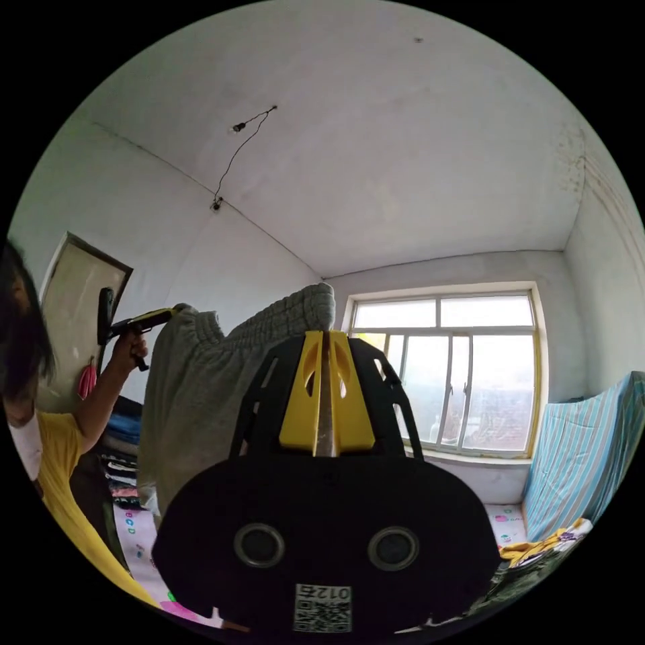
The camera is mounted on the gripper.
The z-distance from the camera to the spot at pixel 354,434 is sixty-two millimetres.
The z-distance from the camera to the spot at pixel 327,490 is forty millimetres.
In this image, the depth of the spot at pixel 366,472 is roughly forty-four millimetres.
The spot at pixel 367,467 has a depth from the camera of forty-six millimetres.
